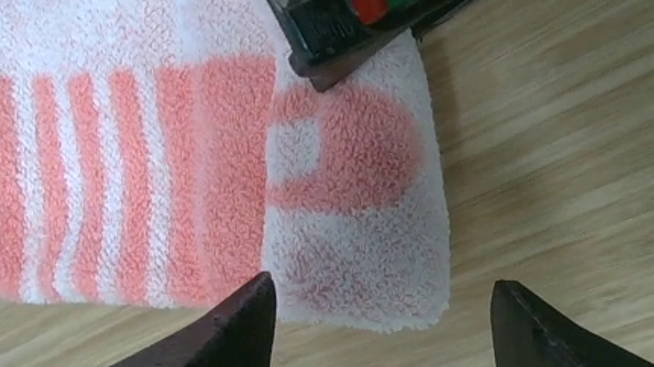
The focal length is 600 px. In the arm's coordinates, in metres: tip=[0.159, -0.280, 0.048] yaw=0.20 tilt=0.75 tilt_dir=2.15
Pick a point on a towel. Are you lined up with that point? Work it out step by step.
Towel: at (146, 152)
Going straight down, the gripper lands at: (398, 287)
Gap right in the image ~ -0.088 m
Gap up in the image ~ 0.032 m
Image right, in the arm's axes = (cos(yaw), sin(yaw)) = (cos(0.20), sin(0.20)) = (0.980, 0.199)
Image up, in the arm's axes = (-sin(yaw), cos(yaw)) = (-0.199, 0.980)
Move = gap right * image right + gap up * image up = -0.088 * (0.980, 0.199) + 0.032 * (-0.199, 0.980) = (-0.093, 0.014) m
Goal = tip + move = (0.159, -0.280) + (-0.093, 0.014) = (0.066, -0.266) m
Length of the move = sqrt((-0.093)**2 + 0.014**2) = 0.094 m
Lined up (within 0.02 m)? 0.094 >= 0.02, so no
